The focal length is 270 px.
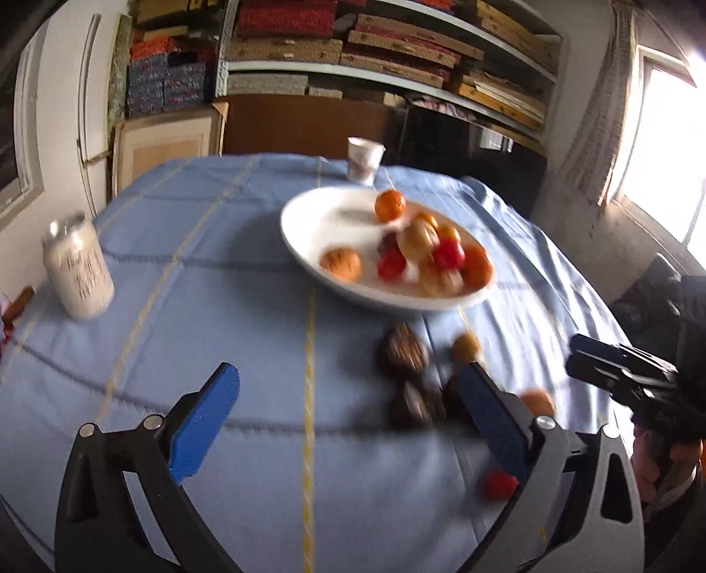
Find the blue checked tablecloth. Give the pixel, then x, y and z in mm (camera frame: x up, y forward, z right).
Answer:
(199, 309), at (-16, 218, -135)

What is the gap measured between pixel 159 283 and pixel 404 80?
139.5cm

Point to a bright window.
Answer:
(662,146)

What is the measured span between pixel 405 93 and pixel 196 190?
4.268ft

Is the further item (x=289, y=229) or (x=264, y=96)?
(x=264, y=96)

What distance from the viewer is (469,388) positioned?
9.9 cm

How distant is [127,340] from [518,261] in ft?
1.749

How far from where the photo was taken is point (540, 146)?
122.7 cm

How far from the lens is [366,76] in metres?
1.004

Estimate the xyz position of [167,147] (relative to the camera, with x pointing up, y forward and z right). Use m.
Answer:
(0.693, 0.960, -0.879)

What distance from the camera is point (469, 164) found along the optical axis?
1.229 metres

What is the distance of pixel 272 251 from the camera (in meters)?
0.299

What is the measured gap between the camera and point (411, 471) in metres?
0.146

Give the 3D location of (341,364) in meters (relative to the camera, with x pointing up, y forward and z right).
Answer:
(-0.057, 0.205, -0.006)

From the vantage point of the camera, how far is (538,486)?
0.038 meters

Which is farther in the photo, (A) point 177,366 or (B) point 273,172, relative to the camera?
(B) point 273,172

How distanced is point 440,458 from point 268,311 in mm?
183

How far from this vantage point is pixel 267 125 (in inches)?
42.59

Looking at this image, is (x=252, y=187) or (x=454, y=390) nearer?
(x=454, y=390)

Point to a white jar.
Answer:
(80, 269)
